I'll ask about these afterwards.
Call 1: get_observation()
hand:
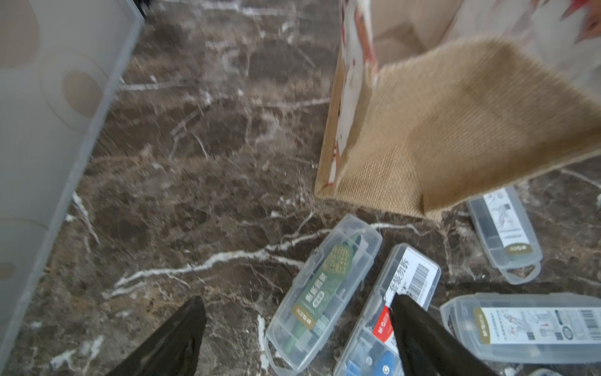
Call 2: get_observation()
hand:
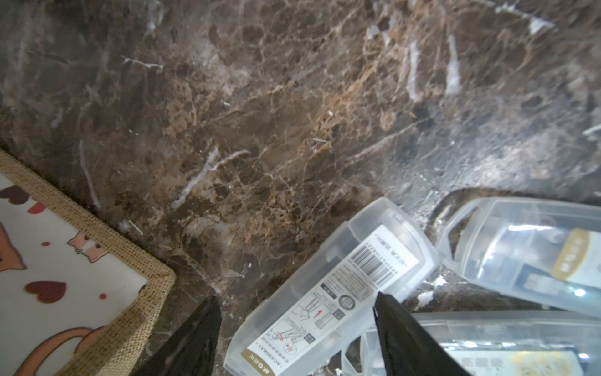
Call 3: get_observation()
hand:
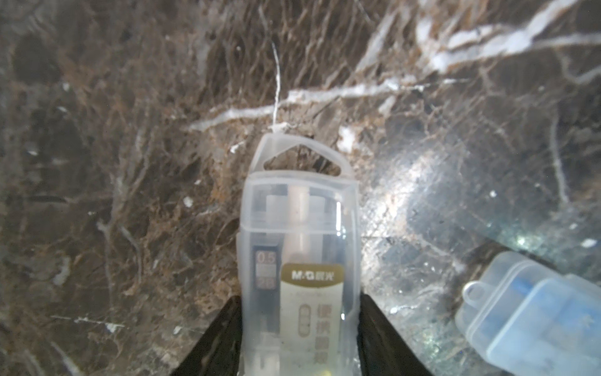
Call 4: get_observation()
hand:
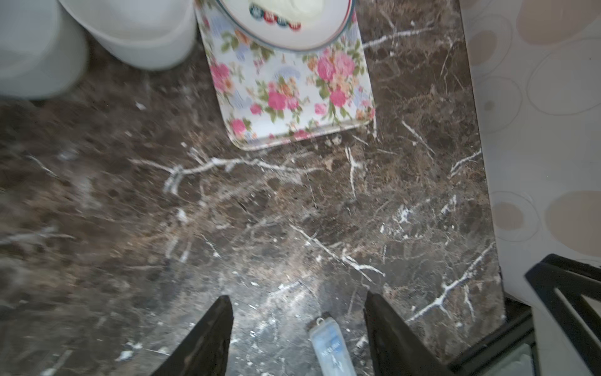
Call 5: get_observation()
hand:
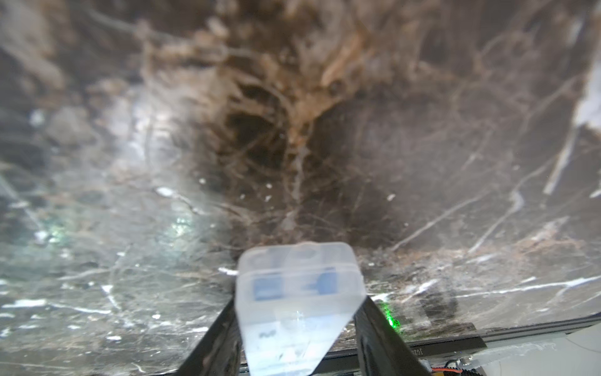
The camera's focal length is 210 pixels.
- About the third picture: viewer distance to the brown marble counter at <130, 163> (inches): 3.3
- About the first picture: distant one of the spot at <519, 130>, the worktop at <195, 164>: worktop at <195, 164>
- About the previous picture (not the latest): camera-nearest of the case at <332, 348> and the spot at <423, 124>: case at <332, 348>
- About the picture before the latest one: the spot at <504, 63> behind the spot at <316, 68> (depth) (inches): 4.4
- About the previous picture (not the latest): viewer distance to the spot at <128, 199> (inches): 9.0
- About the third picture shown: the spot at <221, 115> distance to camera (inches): 3.1
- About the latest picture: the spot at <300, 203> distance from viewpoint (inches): 2.4
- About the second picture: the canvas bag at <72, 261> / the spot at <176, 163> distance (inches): 3.3
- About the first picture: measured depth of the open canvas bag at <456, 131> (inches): 5.3
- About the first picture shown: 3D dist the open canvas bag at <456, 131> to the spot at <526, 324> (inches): 6.4
